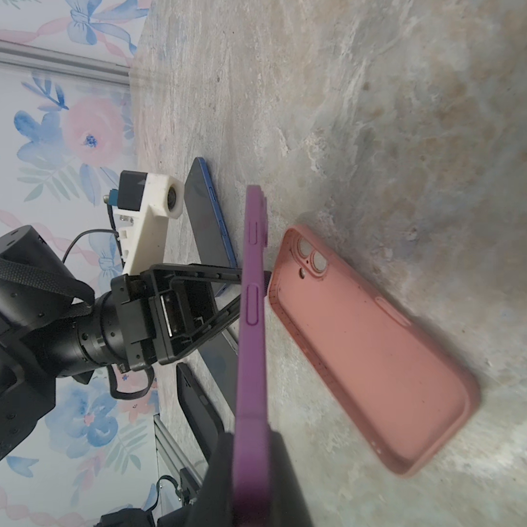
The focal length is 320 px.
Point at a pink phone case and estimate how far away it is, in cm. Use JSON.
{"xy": [409, 397], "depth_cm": 17.5}
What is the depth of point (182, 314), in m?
0.232
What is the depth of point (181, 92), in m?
0.432
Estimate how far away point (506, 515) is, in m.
0.139
